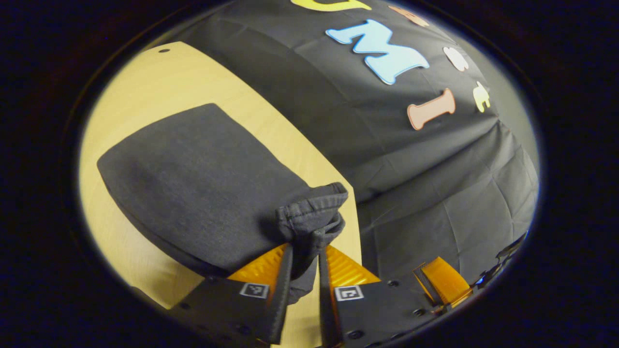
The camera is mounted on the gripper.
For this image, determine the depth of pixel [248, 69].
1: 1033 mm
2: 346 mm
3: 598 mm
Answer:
2
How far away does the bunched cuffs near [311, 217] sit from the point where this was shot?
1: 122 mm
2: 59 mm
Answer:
1
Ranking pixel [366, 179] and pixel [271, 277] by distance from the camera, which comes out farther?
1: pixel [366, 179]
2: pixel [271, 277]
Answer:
1
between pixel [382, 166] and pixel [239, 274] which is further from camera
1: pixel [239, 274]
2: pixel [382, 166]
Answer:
2
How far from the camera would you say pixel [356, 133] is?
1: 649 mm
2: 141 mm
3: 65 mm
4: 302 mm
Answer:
1
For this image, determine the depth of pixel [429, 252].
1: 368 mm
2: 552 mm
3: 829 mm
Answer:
2
